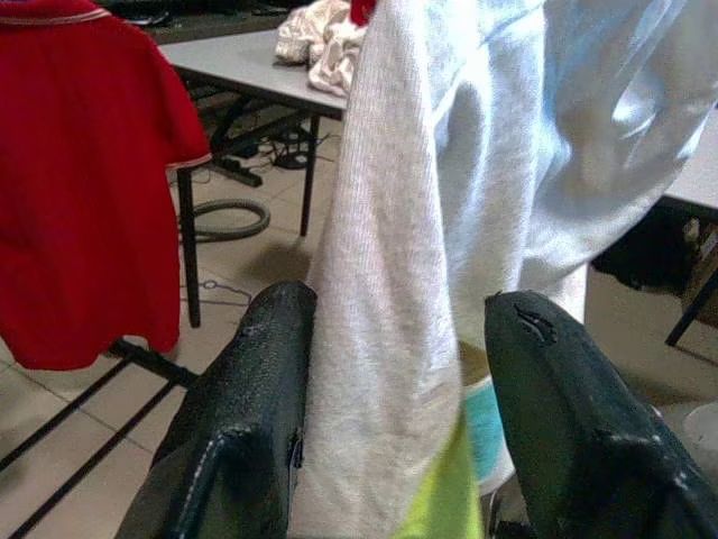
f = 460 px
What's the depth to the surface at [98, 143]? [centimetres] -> Depth: 71.1 cm.
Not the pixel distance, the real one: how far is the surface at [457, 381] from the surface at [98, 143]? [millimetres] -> Approximately 792 mm.
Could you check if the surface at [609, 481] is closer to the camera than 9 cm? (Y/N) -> Y
